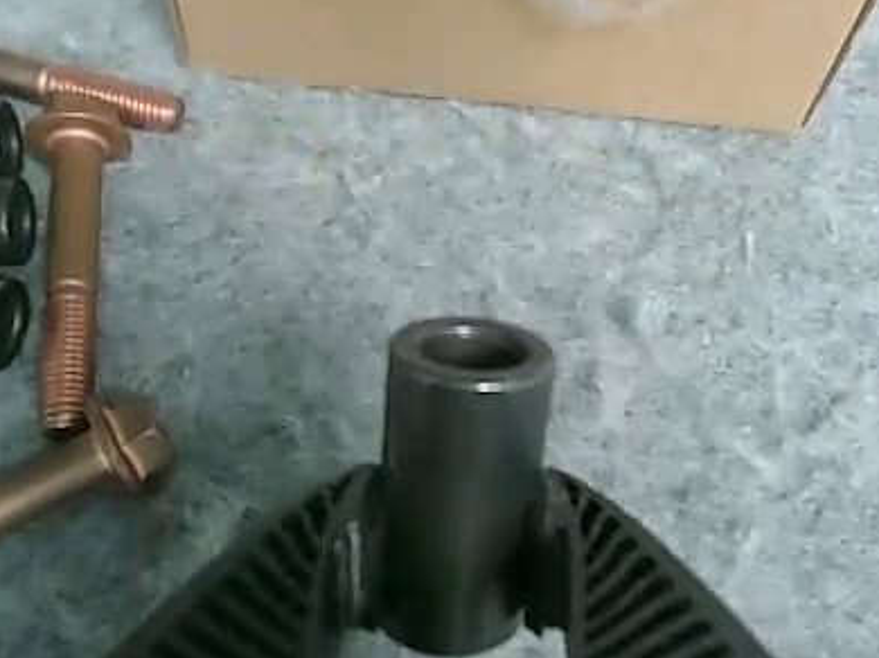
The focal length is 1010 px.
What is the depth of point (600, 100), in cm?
24.9
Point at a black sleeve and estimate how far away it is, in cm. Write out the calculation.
Pixel: (469, 440)
Endpoints: (446, 655), (475, 316)
Size in pixels = sqrt((475 - 446)**2 + (655 - 316)**2) = 340 px
Real size ~ 4.2 cm
Distance from the camera = focal length * real size / size in pixels = 1010 * 4.2 / 340 = 12.5 cm
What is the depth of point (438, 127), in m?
0.245
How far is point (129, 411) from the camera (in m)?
0.186
